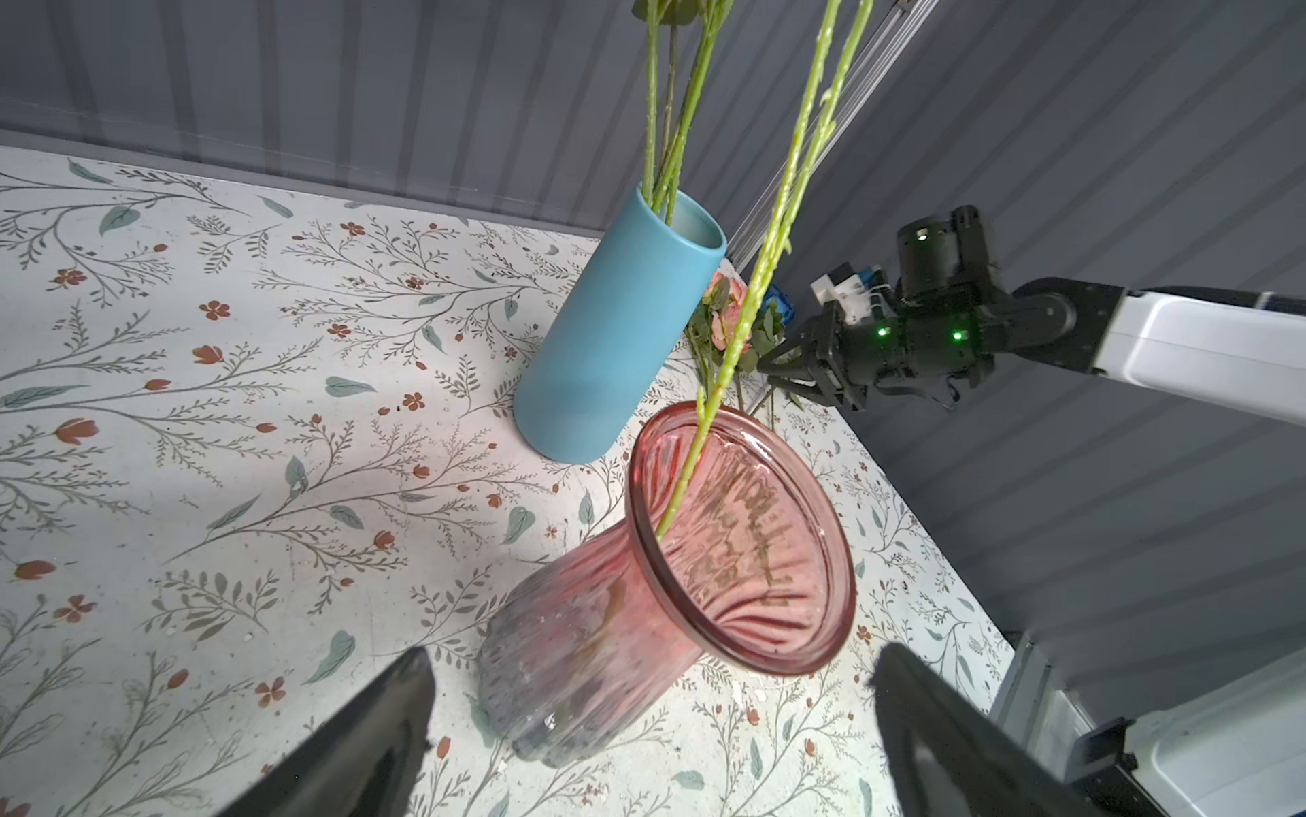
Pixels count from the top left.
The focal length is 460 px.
Q1. Suppose the pink vase at [741, 588] and the blue vase at [609, 342] were shifted, keeping their distances from the camera, so it looked straight through both. Which would be at the back, the blue vase at [609, 342] or the pink vase at [741, 588]?
Options: the pink vase | the blue vase
A1. the blue vase

Q2. To drag a selection box from the center of the blue vase at [609, 342] to the center of the pink vase at [741, 588] in top-origin pixel coordinates, would the y displacement be negative or positive?
Options: negative | positive
A2. positive

